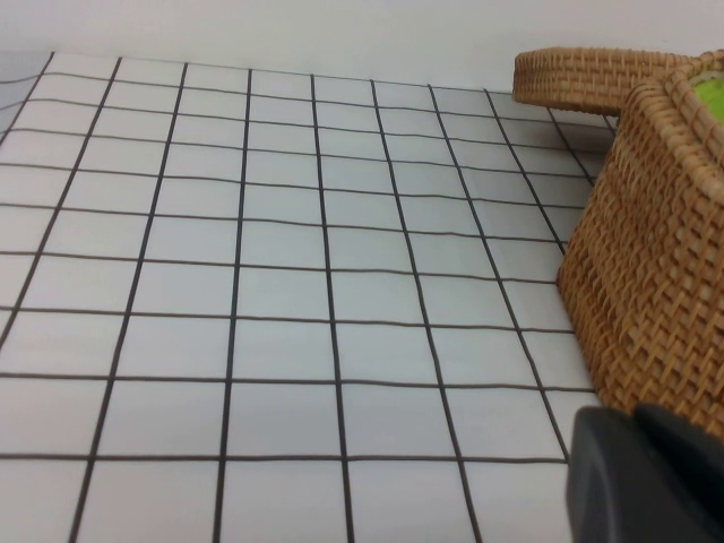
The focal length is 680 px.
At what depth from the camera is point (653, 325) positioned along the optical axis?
1.088 feet

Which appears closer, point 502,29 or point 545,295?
point 545,295

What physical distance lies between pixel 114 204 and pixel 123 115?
0.120 metres

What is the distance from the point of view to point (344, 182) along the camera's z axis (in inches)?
20.08

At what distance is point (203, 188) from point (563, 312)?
0.836 ft

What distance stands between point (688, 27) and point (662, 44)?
26 millimetres

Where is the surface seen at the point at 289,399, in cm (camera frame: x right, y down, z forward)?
(-3.4, 5.7, 34.2)

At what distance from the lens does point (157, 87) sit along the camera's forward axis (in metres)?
0.580

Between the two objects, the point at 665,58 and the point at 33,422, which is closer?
the point at 33,422

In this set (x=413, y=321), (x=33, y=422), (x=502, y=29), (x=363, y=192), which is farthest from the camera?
(x=502, y=29)

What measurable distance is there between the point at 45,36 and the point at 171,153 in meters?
0.192

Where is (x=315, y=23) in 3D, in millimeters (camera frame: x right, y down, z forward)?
(-38, -232, 607)

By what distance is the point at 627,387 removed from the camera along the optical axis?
35.2 cm

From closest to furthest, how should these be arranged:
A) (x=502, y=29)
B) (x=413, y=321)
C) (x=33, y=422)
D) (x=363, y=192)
(x=33, y=422)
(x=413, y=321)
(x=363, y=192)
(x=502, y=29)

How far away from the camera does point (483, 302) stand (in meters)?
0.428

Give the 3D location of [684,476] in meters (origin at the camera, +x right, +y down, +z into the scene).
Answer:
(0.043, 0.025, 0.091)

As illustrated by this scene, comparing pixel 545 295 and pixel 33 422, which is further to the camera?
pixel 545 295

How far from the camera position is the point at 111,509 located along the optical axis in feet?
0.937

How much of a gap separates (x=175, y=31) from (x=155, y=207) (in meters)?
0.225

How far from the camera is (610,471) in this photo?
0.089 metres

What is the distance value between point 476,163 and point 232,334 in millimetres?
286

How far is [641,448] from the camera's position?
93 millimetres

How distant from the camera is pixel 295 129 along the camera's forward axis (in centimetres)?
56.1
